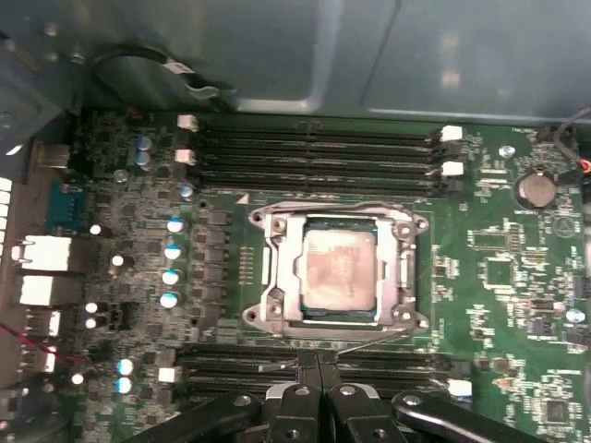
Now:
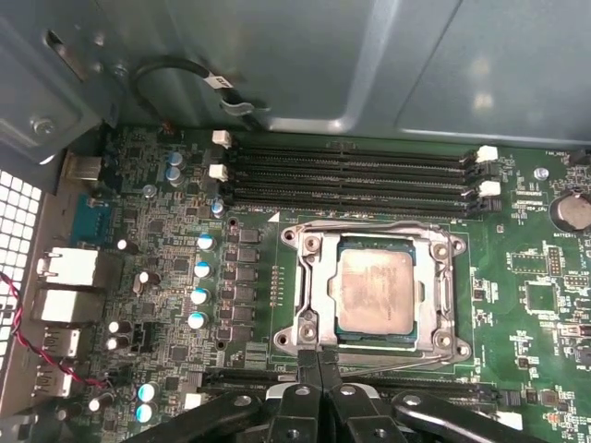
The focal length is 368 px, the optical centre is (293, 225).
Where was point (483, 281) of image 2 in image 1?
[444, 258]
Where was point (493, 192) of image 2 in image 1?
[456, 172]
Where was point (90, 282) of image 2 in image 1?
[64, 268]
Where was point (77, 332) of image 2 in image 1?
[56, 313]
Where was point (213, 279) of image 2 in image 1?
[186, 260]
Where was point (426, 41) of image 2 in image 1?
[377, 26]
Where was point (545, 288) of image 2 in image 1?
[503, 264]
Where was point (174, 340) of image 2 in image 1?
[150, 318]
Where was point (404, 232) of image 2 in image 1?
[369, 211]
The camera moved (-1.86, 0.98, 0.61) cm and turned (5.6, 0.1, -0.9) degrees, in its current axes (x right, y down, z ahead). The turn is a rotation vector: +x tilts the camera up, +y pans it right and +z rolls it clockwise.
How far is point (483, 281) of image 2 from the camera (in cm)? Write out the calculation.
Match in image 1: (444, 258)
Lens distortion: small
Corrected for the turn = (444, 258) rotated by (-5.6, -0.1, 0.9) degrees = (445, 297)
Shift in x = 445 − 483 = -38 px
Pixels from centre = 445 − 293 = 152 px
Depth = (focal length × move right − pixels from centre × move ahead) / shift = (368 × (-1.86) − 152 × 0.61) / (-38) = (-684.48 − 92.72) / (-38) = -777.2 / (-38) = 20.5 cm
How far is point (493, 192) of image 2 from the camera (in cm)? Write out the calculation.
Match in image 1: (456, 172)
Lens distortion: small
Corrected for the turn = (456, 172) rotated by (-5.6, -0.1, 0.9) degrees = (454, 211)
Shift in x = 454 − 493 = -39 px
Pixels from centre = 454 − 293 = 161 px
Depth = (focal length × move right − pixels from centre × move ahead) / shift = (368 × (-1.86) − 161 × 0.61) / (-39) = (-684.48 − 98.21) / (-39) = -782.69 / (-39) = 20.1 cm
